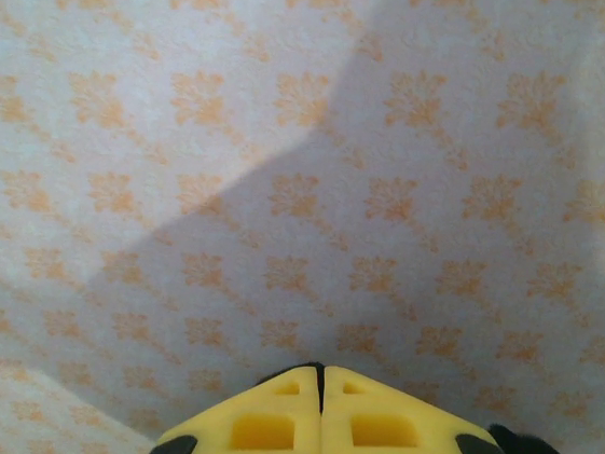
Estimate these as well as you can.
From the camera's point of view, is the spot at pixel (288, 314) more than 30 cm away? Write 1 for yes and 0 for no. 1
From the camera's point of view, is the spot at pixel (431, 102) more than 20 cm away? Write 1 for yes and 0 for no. 1
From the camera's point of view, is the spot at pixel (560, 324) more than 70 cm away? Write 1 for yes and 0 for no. 0
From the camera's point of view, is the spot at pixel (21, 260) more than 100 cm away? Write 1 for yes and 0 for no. 0
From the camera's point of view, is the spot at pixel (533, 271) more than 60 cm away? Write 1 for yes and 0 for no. 0
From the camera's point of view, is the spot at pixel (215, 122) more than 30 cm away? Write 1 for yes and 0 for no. 1
